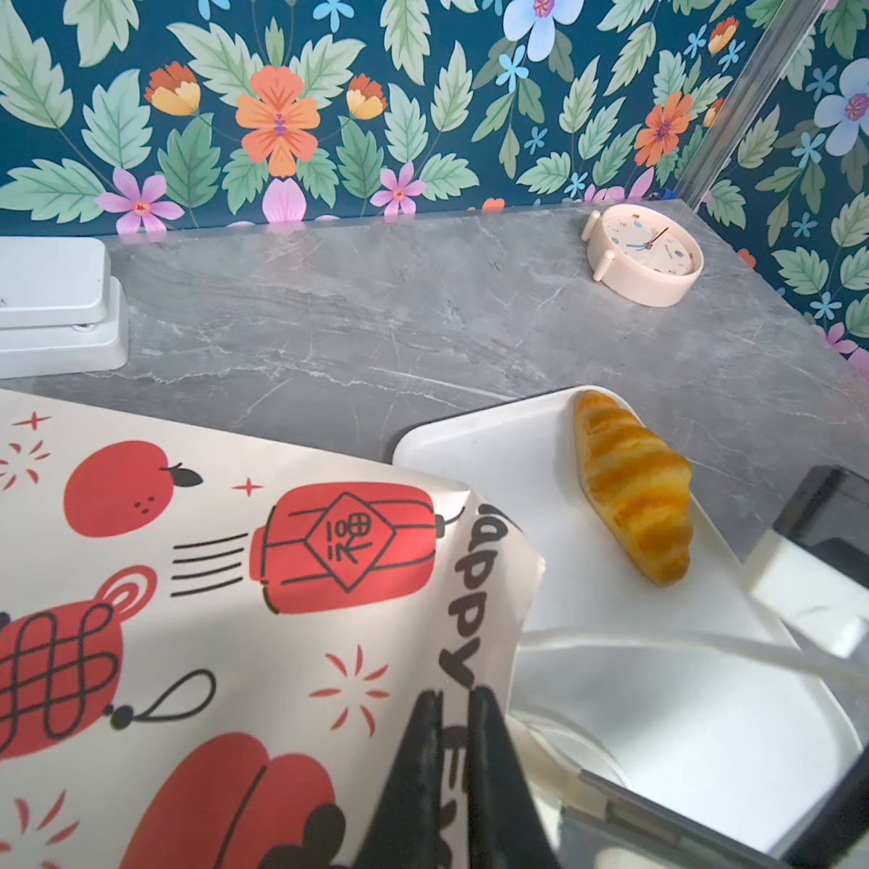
Check whether the long yellow pastry measures more than 1 inch from side to side. Return a boolean.
True
The long yellow pastry — how long is it? Report lengths in inches.
Approximately 5.3 inches.
What is the depth value of the long yellow pastry? Report lengths in inches.
Approximately 13.2 inches.
